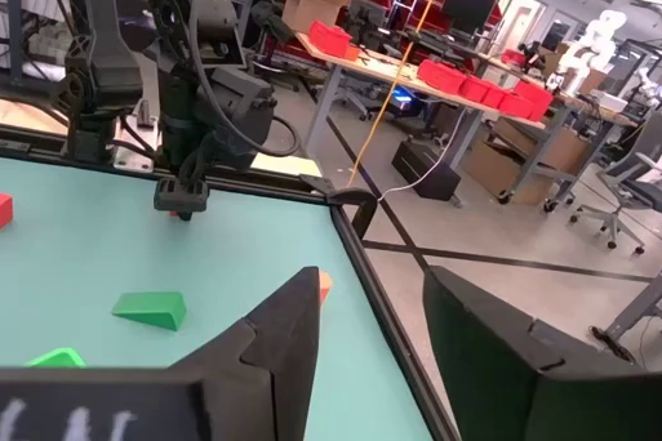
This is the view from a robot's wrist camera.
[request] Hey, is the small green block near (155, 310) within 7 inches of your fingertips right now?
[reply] No
